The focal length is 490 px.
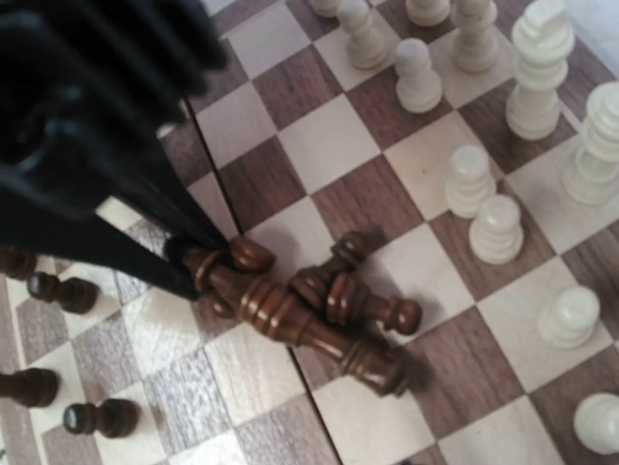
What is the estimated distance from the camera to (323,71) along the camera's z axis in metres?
0.190

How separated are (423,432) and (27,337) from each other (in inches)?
6.80

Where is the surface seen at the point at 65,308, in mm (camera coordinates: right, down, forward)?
(-97, 31, 187)

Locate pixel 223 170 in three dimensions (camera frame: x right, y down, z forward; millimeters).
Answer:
(-32, -24, 191)

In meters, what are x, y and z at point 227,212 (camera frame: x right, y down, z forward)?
(-0.029, -0.008, 0.184)

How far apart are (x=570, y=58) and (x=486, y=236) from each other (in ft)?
0.264

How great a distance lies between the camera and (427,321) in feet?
0.486

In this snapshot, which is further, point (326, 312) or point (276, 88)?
point (276, 88)

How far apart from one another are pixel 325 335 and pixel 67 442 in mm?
121

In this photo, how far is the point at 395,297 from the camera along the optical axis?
0.482 feet

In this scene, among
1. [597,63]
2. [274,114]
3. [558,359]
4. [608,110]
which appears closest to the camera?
[608,110]

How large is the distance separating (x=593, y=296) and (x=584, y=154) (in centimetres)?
4.4

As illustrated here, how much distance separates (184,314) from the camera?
17.8 cm

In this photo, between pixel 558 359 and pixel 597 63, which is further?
pixel 597 63

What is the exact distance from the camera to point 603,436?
11.1cm

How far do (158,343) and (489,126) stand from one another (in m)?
0.142

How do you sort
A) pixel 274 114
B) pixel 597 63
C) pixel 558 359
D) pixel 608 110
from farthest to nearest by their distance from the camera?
1. pixel 274 114
2. pixel 597 63
3. pixel 558 359
4. pixel 608 110

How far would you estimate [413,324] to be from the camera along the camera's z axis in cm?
14.3

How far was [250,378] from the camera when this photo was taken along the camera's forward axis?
0.161m

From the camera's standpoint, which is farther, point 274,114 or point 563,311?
point 274,114

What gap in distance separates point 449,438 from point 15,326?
0.626 feet

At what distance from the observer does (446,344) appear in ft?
0.472

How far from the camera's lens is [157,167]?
0.141 metres
